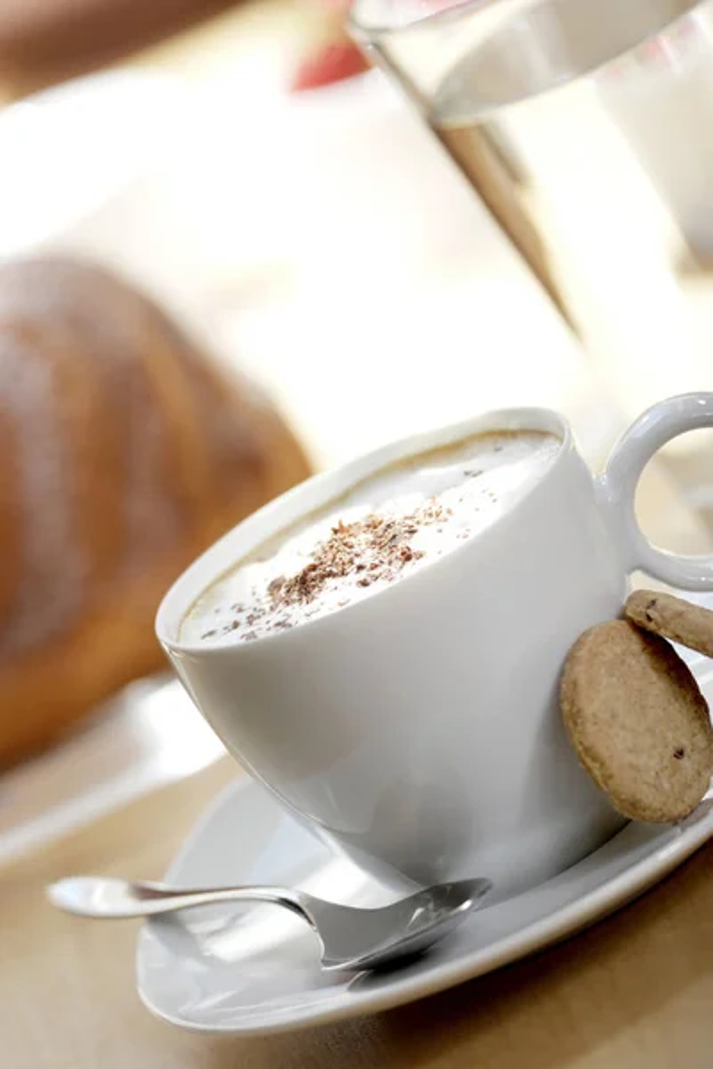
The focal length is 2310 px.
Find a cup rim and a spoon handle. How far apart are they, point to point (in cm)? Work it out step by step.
Cup rim: pixel (319, 499), depth ~ 51.6 cm
Spoon handle: pixel (154, 898), depth ~ 47.9 cm
Gap across the image ~ 9.0 cm
Depth gap = 51.6 - 47.9 = 3.7 cm
Straight-line distance = sqrt(gap across the image**2 + depth gap**2) = sqrt(9.0**2 + 3.7**2) = 9.7 cm
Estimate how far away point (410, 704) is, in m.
0.424
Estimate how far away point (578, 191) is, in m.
0.495
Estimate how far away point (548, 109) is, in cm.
48.6
